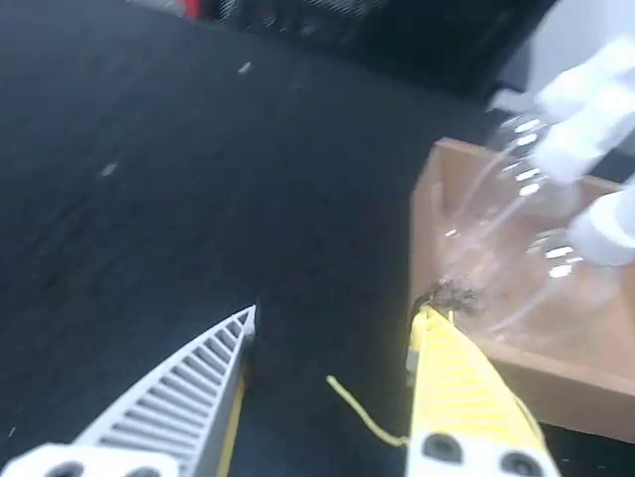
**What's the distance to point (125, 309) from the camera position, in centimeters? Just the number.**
23

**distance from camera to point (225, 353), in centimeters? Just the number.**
11

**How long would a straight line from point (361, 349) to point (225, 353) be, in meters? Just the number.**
0.15

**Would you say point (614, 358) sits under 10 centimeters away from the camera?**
no

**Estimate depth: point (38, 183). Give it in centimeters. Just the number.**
28

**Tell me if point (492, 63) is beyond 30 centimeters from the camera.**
yes

